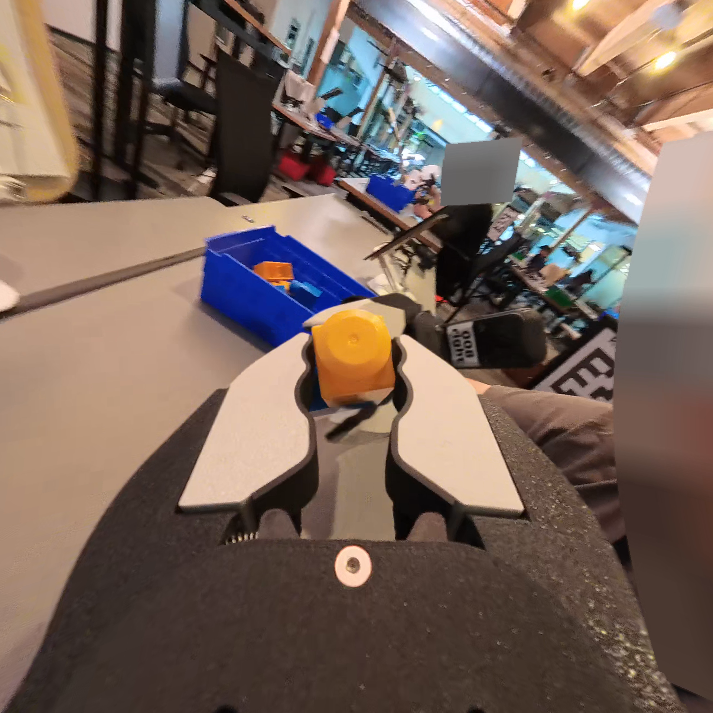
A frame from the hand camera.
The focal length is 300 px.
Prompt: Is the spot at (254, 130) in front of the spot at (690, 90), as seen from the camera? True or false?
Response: true

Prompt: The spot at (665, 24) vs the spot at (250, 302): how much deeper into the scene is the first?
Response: 2.18 metres.

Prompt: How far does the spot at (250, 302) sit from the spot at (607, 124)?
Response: The distance is about 6.45 metres.

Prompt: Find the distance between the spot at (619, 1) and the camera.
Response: The camera is 3.38 metres from the spot at (619, 1).

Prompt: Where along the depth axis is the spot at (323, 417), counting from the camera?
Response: Maybe 0.43 metres.

